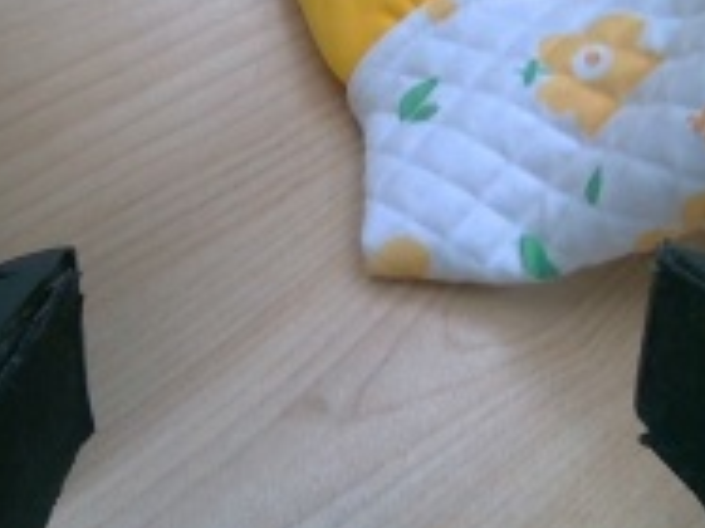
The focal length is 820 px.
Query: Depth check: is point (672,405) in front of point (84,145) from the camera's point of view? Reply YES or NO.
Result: YES
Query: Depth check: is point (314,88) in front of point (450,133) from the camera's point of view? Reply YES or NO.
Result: NO
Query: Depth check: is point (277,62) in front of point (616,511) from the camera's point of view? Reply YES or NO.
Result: NO
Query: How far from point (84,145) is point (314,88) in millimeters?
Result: 66
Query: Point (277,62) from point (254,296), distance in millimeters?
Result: 80
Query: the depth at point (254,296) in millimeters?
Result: 192
